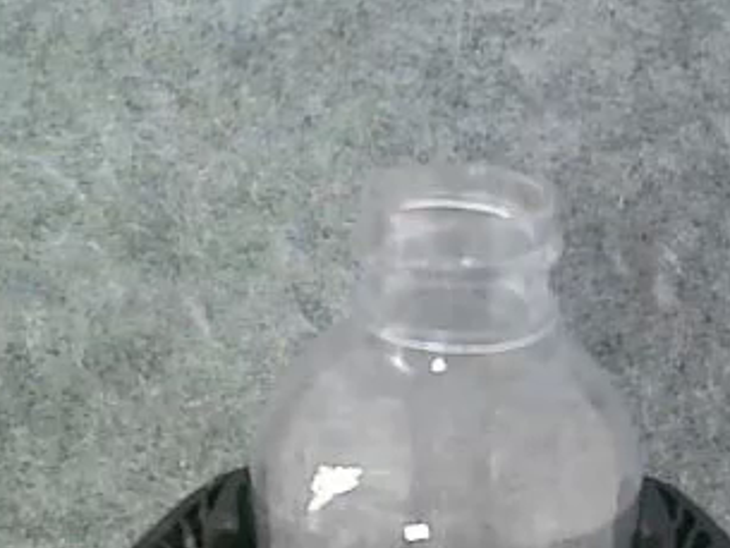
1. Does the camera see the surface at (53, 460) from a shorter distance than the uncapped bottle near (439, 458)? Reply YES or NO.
NO
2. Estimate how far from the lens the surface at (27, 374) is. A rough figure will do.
23 cm
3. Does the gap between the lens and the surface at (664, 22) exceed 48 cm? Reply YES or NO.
NO
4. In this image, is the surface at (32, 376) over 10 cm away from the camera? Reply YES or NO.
YES
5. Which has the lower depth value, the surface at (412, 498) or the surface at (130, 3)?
the surface at (412, 498)
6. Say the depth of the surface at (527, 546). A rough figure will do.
12 cm
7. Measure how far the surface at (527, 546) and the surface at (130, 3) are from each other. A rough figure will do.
17 cm
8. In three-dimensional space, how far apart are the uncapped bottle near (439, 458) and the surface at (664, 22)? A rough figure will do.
16 cm
